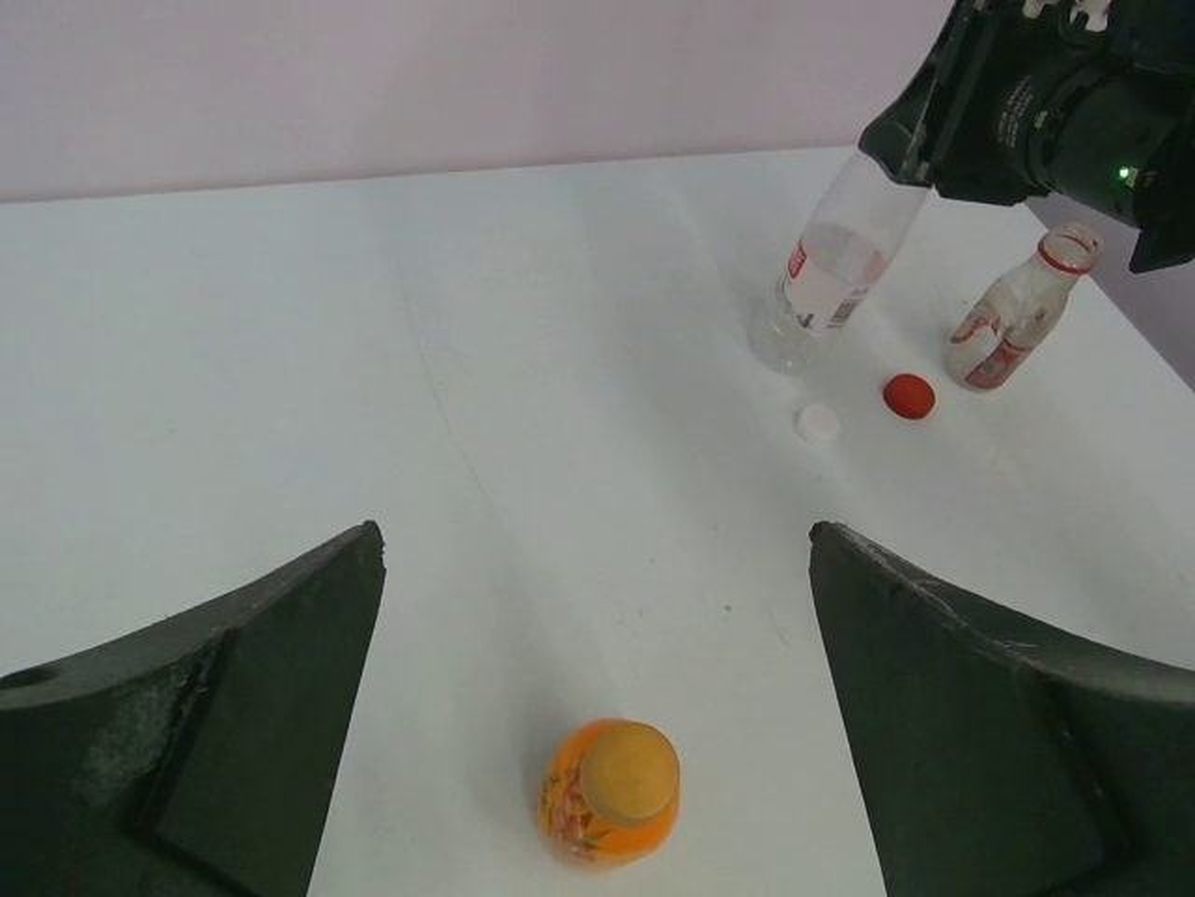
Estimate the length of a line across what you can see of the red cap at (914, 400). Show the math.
Real span ~ 4.0 cm
Opposite edges: (892, 378), (928, 414)
Span in pixels = sqrt((928 - 892)**2 + (414 - 378)**2) = 51 px
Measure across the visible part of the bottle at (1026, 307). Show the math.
Real span ~ 5.6 cm
Opposite edges: (996, 282), (1052, 329)
Span in pixels = sqrt((1052 - 996)**2 + (329 - 282)**2) = 73 px
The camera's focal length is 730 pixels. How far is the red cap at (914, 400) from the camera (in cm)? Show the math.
Depth = focal length * real span / span in pixels = 730 * 4.0 / 51 = 57.3 cm
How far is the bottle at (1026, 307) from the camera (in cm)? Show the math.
Depth = focal length * real span / span in pixels = 730 * 5.6 / 73 = 56.0 cm
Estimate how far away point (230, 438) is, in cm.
48.4
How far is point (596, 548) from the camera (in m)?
0.48
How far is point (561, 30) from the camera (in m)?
0.61
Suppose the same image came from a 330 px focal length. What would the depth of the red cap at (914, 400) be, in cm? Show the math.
Depth = focal length * real span / span in pixels = 330 * 4.0 / 51 = 25.9 cm
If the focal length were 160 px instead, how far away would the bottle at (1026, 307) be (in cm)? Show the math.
Depth = focal length * real span / span in pixels = 160 * 5.6 / 73 = 12.3 cm
